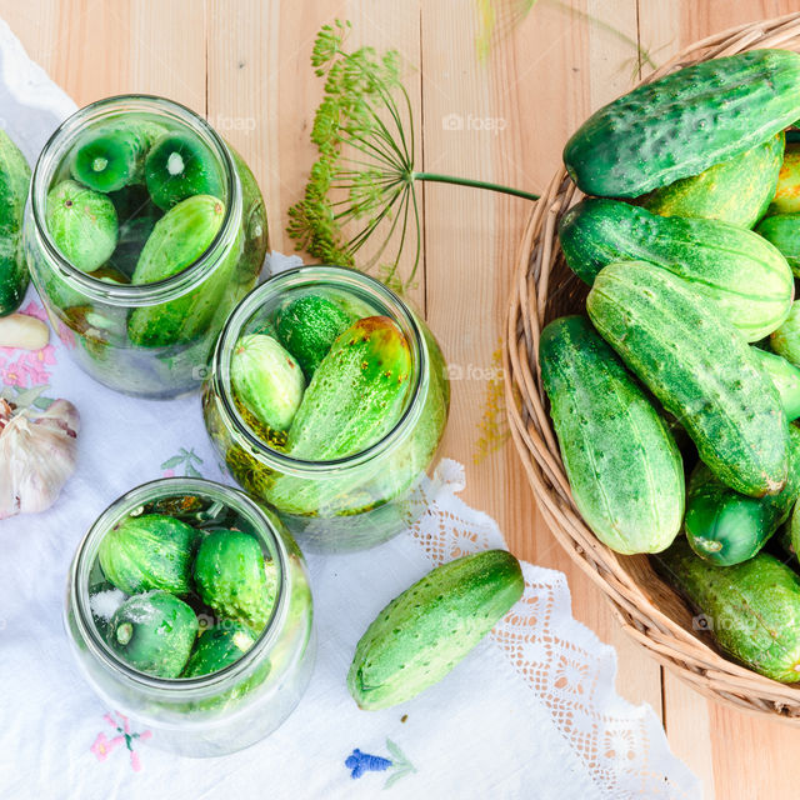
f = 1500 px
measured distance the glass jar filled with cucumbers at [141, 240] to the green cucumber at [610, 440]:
217mm.
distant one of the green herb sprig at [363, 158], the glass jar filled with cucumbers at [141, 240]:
The green herb sprig.
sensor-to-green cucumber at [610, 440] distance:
635mm.
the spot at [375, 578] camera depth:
741mm.
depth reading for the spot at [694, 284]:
644mm.
